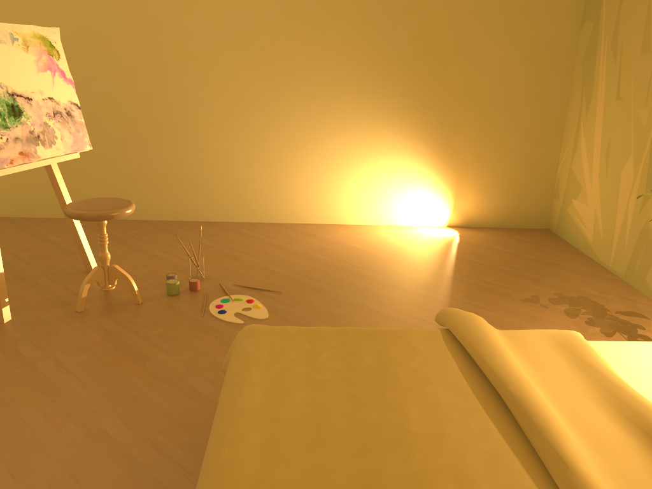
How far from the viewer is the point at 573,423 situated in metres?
1.47

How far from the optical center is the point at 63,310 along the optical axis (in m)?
3.00

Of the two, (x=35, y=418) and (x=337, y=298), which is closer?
(x=35, y=418)

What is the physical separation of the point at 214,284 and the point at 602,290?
2.40m

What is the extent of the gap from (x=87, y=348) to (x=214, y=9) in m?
2.77

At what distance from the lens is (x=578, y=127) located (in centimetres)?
437

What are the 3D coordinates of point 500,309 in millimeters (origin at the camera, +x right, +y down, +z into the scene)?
(989, 369, 3195)

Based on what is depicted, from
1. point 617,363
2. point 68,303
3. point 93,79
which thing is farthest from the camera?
point 93,79

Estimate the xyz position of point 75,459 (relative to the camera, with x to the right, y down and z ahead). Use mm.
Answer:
(-842, 722, 1898)

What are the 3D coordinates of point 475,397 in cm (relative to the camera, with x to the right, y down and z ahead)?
(41, 43, 157)

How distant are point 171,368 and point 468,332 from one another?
4.37 ft

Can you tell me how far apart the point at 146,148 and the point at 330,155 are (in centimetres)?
147

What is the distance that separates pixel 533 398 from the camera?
1.46m

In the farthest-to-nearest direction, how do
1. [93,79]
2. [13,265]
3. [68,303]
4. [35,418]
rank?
[93,79], [13,265], [68,303], [35,418]

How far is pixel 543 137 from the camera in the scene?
4.62m

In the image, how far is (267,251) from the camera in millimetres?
4025

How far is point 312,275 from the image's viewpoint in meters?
3.61

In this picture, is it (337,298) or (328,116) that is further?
(328,116)

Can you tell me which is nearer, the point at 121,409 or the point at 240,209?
the point at 121,409

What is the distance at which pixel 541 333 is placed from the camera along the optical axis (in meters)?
1.96

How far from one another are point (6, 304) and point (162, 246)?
1309 mm

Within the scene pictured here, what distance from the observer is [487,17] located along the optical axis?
4.32 m

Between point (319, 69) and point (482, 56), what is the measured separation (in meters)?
1.28
